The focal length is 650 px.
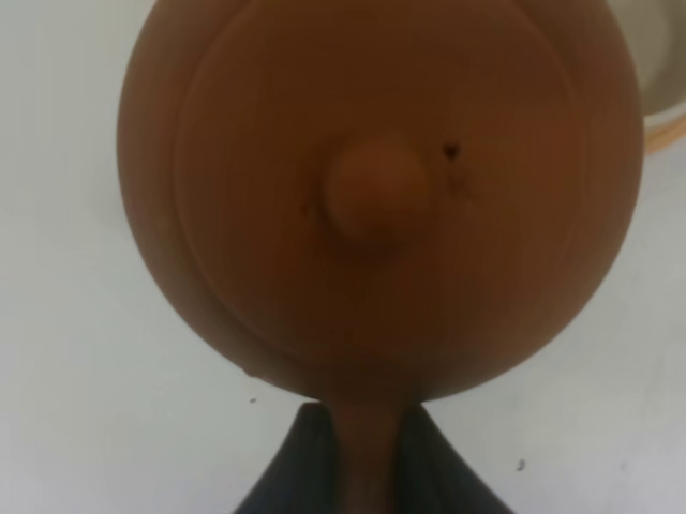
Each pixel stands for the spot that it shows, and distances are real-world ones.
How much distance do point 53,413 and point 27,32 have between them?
20.6 cm

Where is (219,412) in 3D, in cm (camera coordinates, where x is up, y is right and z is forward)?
(-8.3, -6.4, 34.1)

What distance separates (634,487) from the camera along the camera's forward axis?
27.3 cm

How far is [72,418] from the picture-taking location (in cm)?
36.6

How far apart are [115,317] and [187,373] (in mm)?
49

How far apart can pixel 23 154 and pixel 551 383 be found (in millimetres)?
289

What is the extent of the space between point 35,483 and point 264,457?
152mm

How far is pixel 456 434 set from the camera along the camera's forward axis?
0.980 feet

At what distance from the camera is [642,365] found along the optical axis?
26.3 cm

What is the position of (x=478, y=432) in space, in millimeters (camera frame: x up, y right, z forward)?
(-81, 62, 295)

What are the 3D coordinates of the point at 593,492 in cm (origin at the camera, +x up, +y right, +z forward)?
(-10.1, 10.7, 28.0)

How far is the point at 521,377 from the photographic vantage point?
28.3 centimetres

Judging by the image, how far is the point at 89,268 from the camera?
0.35 meters

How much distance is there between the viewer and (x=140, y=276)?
34.0cm

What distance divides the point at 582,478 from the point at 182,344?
0.20m

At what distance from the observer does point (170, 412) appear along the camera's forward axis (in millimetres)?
349

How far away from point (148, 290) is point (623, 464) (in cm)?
23.7

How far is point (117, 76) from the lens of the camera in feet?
1.06
